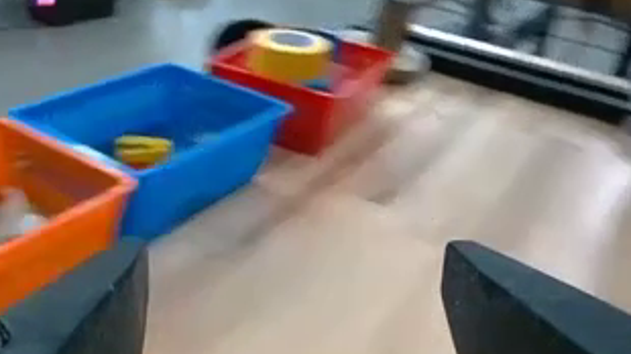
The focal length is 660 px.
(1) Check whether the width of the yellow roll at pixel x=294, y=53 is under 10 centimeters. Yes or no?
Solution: yes
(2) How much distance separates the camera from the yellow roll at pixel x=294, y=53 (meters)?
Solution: 0.507
